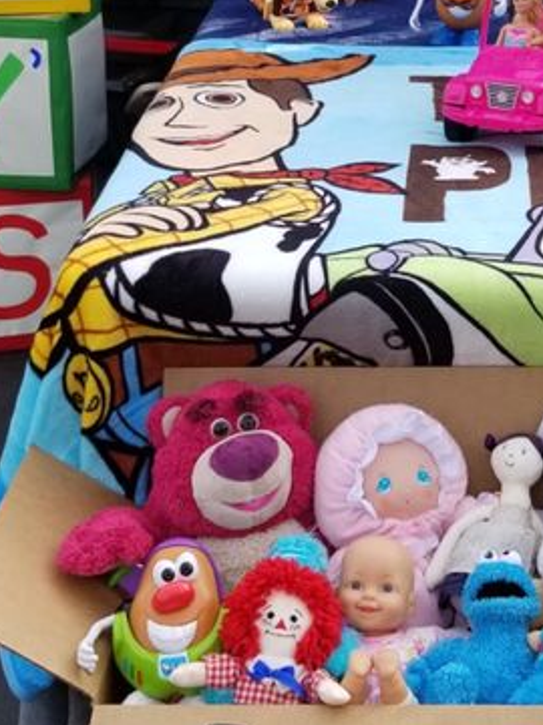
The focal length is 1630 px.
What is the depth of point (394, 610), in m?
2.318
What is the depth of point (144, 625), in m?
2.244
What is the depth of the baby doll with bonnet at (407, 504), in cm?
248.1
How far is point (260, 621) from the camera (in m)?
2.199
